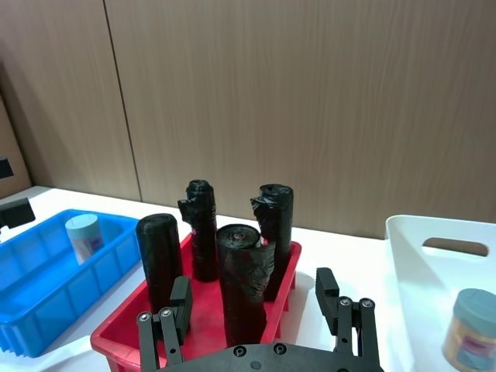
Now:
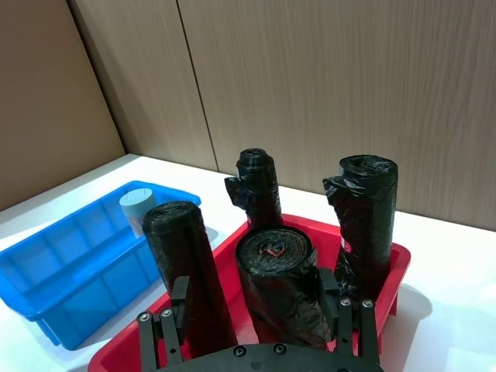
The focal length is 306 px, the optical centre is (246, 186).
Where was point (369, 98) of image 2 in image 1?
[269, 147]
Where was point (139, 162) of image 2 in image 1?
[52, 194]
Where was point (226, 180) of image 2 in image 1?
[179, 202]
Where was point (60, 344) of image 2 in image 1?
[24, 352]
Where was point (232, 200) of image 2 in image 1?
[183, 217]
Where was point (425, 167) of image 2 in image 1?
[306, 194]
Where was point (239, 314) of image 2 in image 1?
hidden
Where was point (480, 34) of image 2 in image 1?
[330, 115]
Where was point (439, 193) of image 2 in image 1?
[315, 211]
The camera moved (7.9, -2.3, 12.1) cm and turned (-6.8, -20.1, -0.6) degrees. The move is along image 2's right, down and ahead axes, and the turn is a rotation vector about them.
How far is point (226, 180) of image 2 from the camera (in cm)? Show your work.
Same point in image 1: (179, 202)
Lens distortion: small
Corrected for the turn = (179, 202) rotated by (6.8, 20.1, 0.6) degrees = (288, 165)
Disparity in x = 288 - 226 = 62 px
Pixels from centre = 288 - 246 = 42 px
Depth = (focal length * move right - pixels from centre * move ahead) / disparity = (306 * 7.9 - 42 * 12.1) / 62 = (2417.4 - 508.2) / 62 = 1909.2 / 62 = 30.8 cm
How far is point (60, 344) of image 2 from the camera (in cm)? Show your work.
Same point in image 1: (24, 352)
Lens distortion: small
Corrected for the turn = (24, 352) rotated by (6.8, 20.1, 0.6) degrees = (164, 285)
Disparity in x = 164 - 60 = 104 px
Pixels from centre = 164 - 246 = -82 px
Depth = (focal length * move right - pixels from centre * move ahead) / disparity = (306 * 7.9 - (-82) * 12.1) / 104 = (2417.4 - (-992.2)) / 104 = 3409.6 / 104 = 32.8 cm
